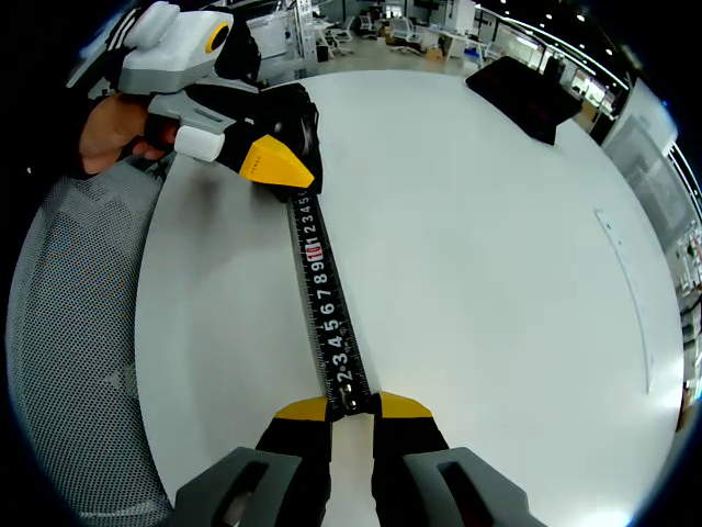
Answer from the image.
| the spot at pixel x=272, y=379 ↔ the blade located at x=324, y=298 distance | 63 millimetres |
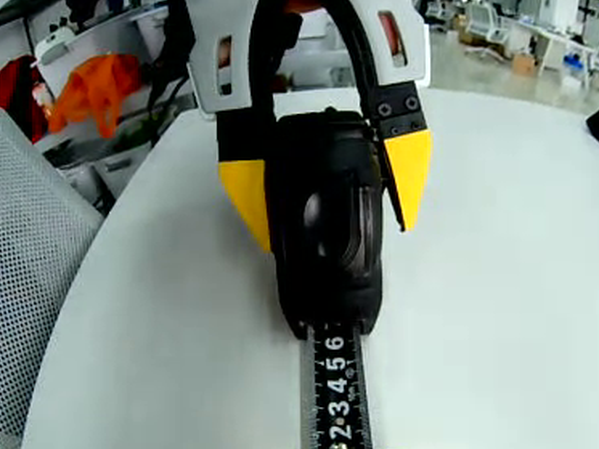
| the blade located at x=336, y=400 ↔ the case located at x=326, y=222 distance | 68 millimetres |
